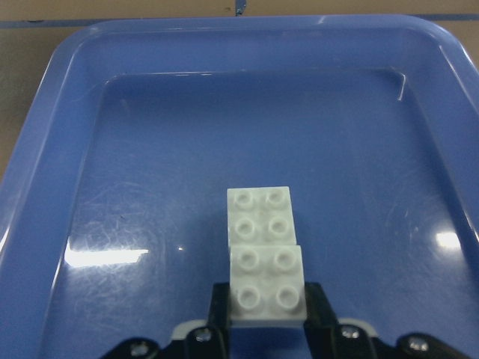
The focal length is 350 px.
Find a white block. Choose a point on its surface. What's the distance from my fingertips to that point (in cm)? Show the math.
Where the fingertips would meet: at (266, 304), depth ≈ 16.0 cm
White block: at (260, 212), depth ≈ 17.1 cm
Ahead = object depth - fingertip depth = 17.1 - 16.0 = 1.1 cm
Right of the fingertips ≈ -0.2 cm
Down from the fingertips ≈ -4.1 cm
Straight-line distance = sqrt(ahead^2 + right^2 + down^2) = sqrt(1.1^2 + (-0.2)^2 + (-4.1)^2) = 4.2 cm
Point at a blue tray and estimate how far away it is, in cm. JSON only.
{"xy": [155, 115], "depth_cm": 23.4}
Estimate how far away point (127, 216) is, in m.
0.193
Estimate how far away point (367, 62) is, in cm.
25.6
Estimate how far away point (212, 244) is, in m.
0.183
